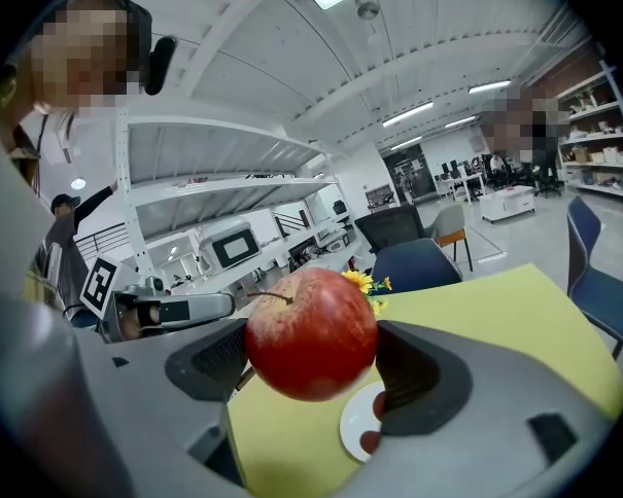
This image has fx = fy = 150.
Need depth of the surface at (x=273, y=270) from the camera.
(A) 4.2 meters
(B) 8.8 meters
(A) 4.2 meters
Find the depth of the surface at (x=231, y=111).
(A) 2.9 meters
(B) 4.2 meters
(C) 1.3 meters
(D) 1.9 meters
(C) 1.3 meters
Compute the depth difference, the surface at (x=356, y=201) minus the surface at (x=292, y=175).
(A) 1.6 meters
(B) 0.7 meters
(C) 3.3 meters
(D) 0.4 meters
(C) 3.3 meters
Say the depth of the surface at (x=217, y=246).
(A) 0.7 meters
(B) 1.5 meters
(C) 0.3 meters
(A) 0.7 meters
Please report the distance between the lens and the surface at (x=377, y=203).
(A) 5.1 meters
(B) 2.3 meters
(A) 5.1 meters
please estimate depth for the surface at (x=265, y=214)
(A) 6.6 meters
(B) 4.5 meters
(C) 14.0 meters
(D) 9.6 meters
(B) 4.5 meters
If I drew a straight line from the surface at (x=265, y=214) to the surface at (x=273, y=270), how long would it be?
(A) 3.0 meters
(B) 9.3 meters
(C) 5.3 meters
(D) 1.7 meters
(D) 1.7 meters
